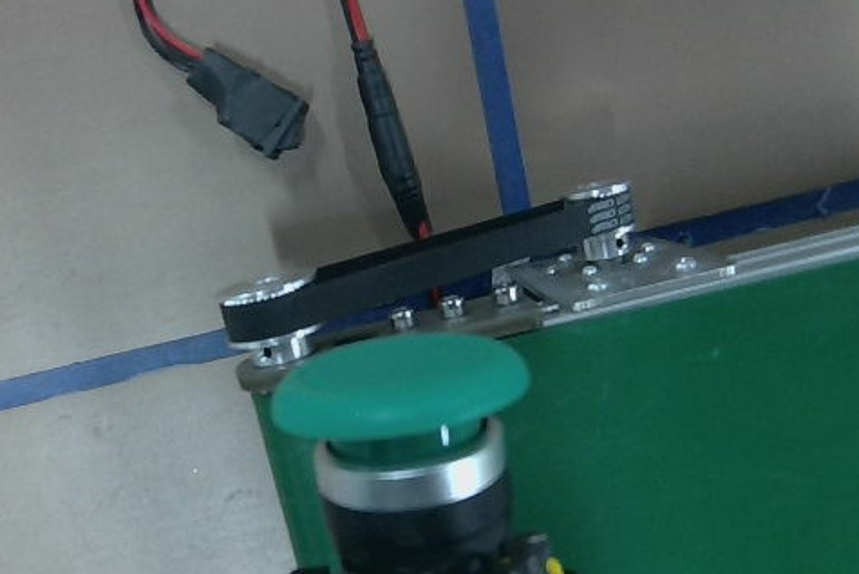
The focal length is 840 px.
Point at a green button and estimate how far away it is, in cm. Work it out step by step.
Pixel: (416, 386)
Edges: (279, 389), (527, 389)
Apparent span = 527 - 279 = 248 px
Real span ≈ 3.7 cm
Distance from the camera = focal length * real span / apparent span = 840 * 3.7 / 248 = 12.5 cm
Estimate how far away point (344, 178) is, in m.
0.278
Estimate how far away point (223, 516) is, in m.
0.301
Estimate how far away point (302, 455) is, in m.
0.223
